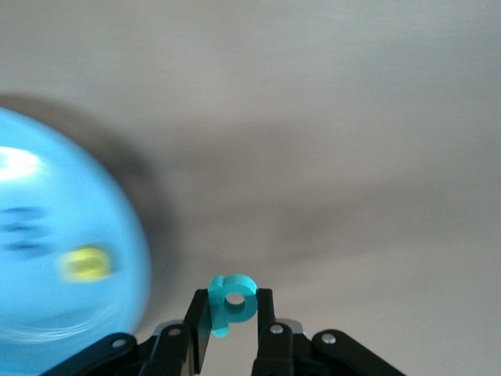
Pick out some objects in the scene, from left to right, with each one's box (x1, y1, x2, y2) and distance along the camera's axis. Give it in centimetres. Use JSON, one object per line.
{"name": "blue plate", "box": [0, 108, 150, 375], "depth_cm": 21.8}
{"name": "yellow plastic piece", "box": [60, 247, 111, 282], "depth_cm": 21.4}

